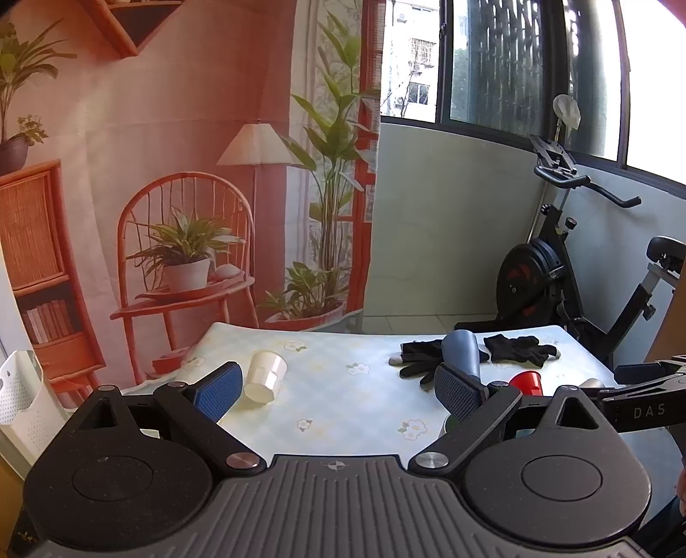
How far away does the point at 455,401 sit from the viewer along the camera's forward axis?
0.365 ft

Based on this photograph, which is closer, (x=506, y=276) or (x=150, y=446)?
(x=150, y=446)

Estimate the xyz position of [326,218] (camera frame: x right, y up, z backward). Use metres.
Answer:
(-0.040, 0.242, -1.072)

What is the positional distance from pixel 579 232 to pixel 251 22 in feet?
5.295

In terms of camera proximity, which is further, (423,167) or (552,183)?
(423,167)

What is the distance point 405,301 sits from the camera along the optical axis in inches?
65.72

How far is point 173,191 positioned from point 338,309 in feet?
2.499

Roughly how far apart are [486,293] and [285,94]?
147.6cm

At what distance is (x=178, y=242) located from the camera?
778mm

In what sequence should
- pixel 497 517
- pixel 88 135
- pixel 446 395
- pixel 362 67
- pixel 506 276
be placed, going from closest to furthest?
1. pixel 497 517
2. pixel 446 395
3. pixel 88 135
4. pixel 362 67
5. pixel 506 276

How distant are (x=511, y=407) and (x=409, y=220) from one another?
1478 millimetres

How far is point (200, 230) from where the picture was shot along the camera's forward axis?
2.651 feet

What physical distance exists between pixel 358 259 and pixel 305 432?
2.879ft

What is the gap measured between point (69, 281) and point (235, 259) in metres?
0.495

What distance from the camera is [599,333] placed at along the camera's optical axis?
87.4 centimetres

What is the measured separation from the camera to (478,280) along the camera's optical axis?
166.2 centimetres

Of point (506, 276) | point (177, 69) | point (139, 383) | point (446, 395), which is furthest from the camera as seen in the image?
point (506, 276)

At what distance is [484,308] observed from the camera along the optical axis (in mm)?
1741

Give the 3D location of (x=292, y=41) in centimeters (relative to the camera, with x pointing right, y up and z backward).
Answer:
(-13.3, 73.2, -72.7)

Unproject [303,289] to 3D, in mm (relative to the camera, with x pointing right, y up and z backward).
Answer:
(-120, 1, -1123)

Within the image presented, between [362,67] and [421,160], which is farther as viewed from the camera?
[421,160]

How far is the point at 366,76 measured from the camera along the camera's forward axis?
93.3cm

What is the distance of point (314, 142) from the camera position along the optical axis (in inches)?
36.52
